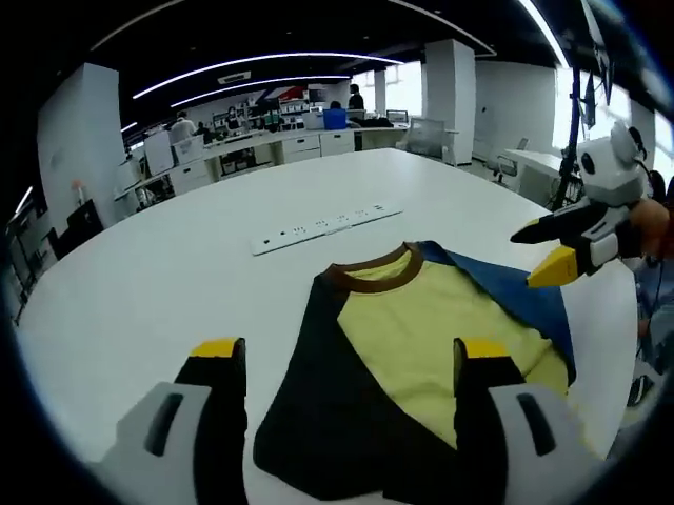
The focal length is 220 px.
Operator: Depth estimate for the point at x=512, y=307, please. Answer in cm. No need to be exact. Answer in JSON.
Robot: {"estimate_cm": 21}
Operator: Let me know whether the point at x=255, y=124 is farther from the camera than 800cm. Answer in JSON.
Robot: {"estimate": false}
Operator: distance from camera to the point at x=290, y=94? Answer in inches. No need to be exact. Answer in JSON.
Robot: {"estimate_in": 190}
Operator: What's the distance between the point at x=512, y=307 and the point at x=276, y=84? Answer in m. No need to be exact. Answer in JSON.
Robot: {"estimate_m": 6.89}
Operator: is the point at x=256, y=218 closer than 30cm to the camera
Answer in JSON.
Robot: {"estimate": false}
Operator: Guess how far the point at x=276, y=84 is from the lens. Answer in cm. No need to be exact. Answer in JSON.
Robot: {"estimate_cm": 478}
